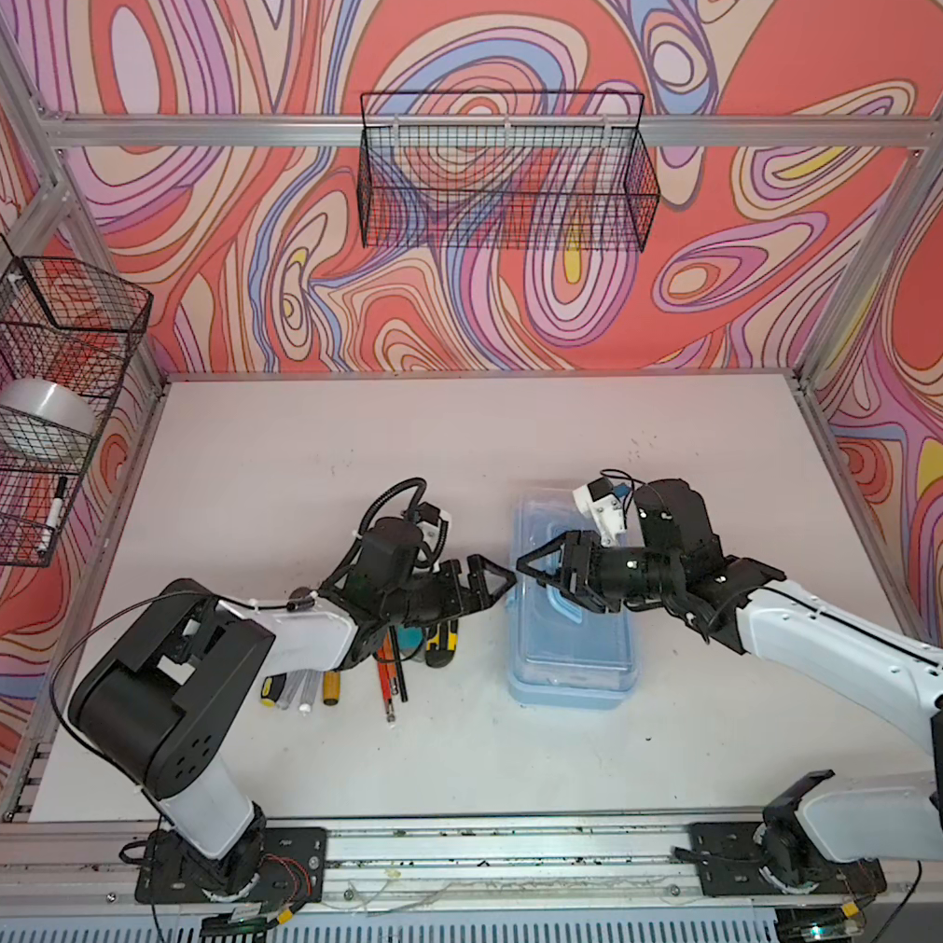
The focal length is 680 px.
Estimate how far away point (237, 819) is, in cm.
63.2
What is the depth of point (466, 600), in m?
0.800
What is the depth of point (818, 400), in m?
1.267
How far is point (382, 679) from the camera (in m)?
0.873
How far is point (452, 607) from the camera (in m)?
0.802
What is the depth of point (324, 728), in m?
0.850
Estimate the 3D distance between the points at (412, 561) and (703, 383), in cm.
76.4
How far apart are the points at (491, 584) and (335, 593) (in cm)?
20.1
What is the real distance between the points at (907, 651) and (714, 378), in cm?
84.1
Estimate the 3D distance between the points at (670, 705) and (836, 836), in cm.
26.5
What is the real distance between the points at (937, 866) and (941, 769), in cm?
13.8
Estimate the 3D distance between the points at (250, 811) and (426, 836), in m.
0.234
